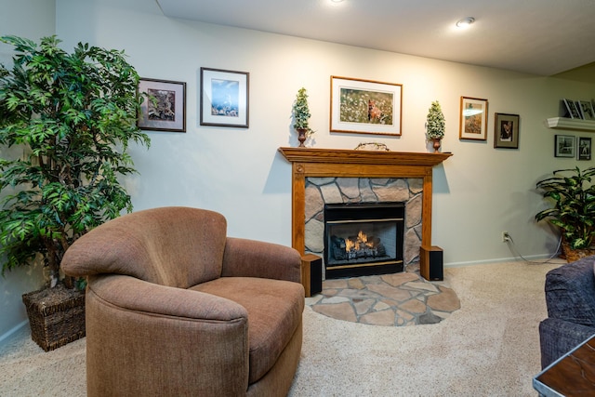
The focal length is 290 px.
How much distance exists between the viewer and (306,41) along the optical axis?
2879 mm

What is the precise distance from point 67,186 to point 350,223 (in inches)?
96.1

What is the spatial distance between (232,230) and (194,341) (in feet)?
6.19

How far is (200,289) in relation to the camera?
1.49 metres

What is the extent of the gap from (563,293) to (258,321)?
128 cm

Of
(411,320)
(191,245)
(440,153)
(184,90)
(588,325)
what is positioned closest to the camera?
(588,325)

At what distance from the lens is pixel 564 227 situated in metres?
3.54

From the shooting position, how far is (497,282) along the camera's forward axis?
298 centimetres

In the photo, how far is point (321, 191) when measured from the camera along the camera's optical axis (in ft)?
9.65

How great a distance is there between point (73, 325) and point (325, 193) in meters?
2.23

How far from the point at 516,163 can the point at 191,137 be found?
3.92 metres

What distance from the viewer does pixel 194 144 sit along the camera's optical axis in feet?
8.70

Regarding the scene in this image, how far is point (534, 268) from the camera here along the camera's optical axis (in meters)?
3.46

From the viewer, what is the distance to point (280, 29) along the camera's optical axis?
2701 mm

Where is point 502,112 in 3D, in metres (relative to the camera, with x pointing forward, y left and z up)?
(3.58, -2.55, 1.07)

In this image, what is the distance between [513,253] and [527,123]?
169 centimetres

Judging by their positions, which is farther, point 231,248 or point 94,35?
point 94,35

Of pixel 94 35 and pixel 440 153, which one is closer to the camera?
pixel 94 35

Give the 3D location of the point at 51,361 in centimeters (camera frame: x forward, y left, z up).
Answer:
(167, 143, -95)

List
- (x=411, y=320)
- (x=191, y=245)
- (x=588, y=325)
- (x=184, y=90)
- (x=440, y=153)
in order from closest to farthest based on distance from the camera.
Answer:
(x=588, y=325) < (x=191, y=245) < (x=411, y=320) < (x=184, y=90) < (x=440, y=153)

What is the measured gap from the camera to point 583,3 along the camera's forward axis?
7.43ft

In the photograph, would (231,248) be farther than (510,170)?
No

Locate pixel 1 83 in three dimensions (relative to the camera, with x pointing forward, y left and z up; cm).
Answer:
(181, 187, 73)
